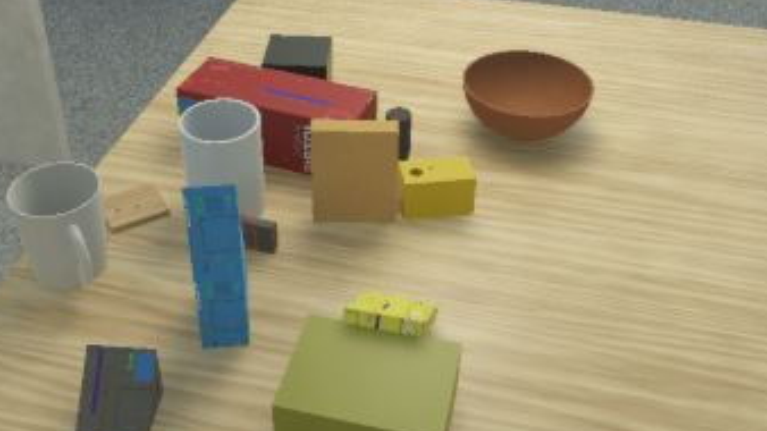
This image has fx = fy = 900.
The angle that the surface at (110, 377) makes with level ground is 43°.
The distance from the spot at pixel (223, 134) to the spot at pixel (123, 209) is 13.1 centimetres.
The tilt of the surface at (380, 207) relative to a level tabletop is 90°.
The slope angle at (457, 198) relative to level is 90°.
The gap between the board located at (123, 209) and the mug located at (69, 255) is 1.8 centimetres.
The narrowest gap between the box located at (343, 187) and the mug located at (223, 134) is 5.2 centimetres.
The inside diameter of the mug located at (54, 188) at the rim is 8.1 centimetres.
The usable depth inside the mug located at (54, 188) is 9.2 centimetres.
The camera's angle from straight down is 51°.
